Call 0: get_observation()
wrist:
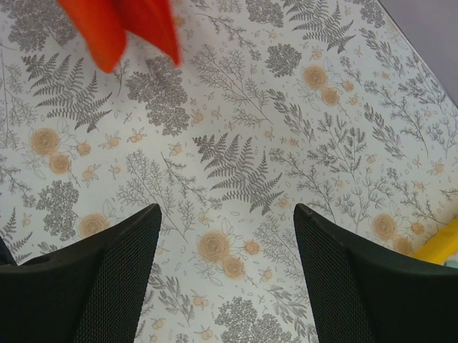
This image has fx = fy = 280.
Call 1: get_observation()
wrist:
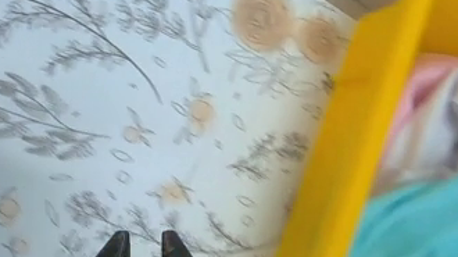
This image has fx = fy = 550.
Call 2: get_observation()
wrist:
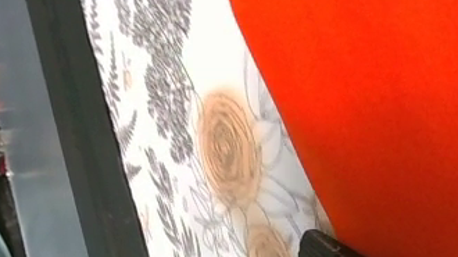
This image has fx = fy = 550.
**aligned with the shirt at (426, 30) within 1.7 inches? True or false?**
false

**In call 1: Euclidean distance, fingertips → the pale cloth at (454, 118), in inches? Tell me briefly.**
Distance is 9.6 inches.

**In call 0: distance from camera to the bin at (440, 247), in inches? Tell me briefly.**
Close to 15.2 inches.

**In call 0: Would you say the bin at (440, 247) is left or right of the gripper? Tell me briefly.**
Looks like right.

